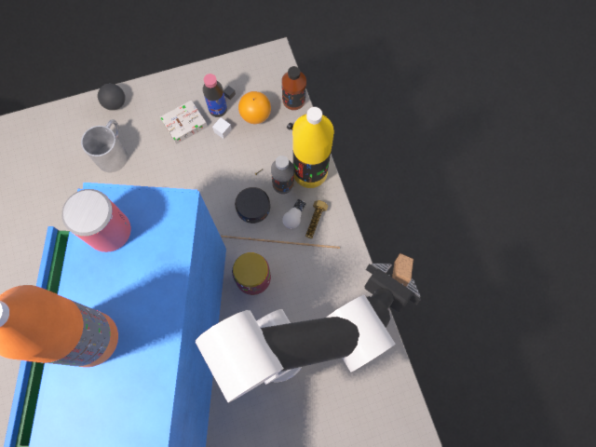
Is it pixel x=344, y=164 or the jar located at x=251, y=273 that's closer to the camera?
(A) the jar located at x=251, y=273
(B) pixel x=344, y=164
Answer:
A
I want to know how far the can located at x=96, y=220 is from the camera.
(A) 2.58 m
(B) 0.48 m
(C) 0.84 m
(D) 1.47 m
Answer:
C
The bottle located at x=46, y=328 or pixel x=81, y=394, farther from camera?
(A) pixel x=81, y=394
(B) the bottle located at x=46, y=328
Answer:
A
I want to know how far pixel x=129, y=24 is from the camera.
(A) 8.18 m
(B) 4.51 m
(C) 2.48 m
(D) 14.84 m
Answer:
C
Using depth, how far is the can located at x=96, y=220 from the bottle located at x=46, y=328?
(A) 0.11 m
(B) 0.43 m
(C) 0.82 m
(D) 0.22 m
Answer:
D
Distance between pixel x=406, y=190 and the jar located at x=251, y=273 please
(A) 0.72 m
(B) 1.96 m
(C) 1.19 m
(D) 0.44 m
Answer:
C
Depth reading at pixel x=315, y=217?
(A) 1.36 m
(B) 2.74 m
Answer:
A
farther from camera: pixel x=113, y=87 or pixel x=406, y=190?
(A) pixel x=113, y=87
(B) pixel x=406, y=190
Answer:
B
